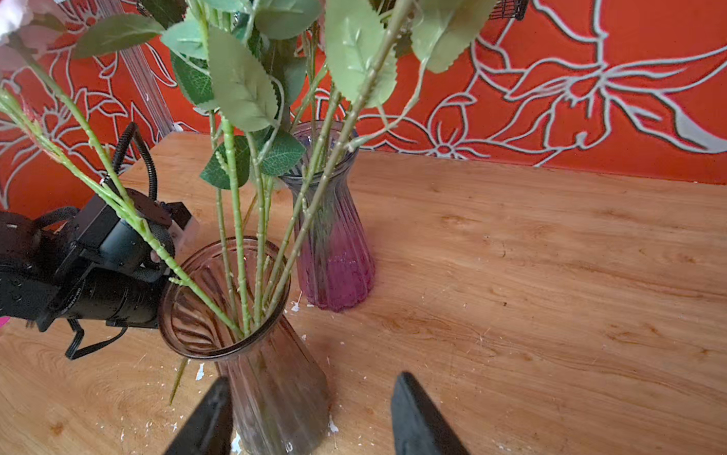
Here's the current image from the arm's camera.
In this photo, of the purple vase near x=332, y=258 and the spot at x=228, y=436, the one closer to the camera is the spot at x=228, y=436.
The camera sees the spot at x=72, y=237 at a depth of 23.3 centimeters.
Seen from the camera, the spot at x=478, y=242 lies at a depth of 54.3 centimeters.
The actual distance between the purple vase near x=332, y=258 and the spot at x=617, y=128 is close to 50.5 centimeters.
The scene depth at the spot at x=123, y=92 is 76.4 centimeters.
In the real scene, the spot at x=123, y=92 and the spot at x=478, y=242 are separated by 86.3 centimeters, point to point.
From the camera's viewpoint, the farther of the spot at x=702, y=225 and the spot at x=501, y=123 is the spot at x=501, y=123.
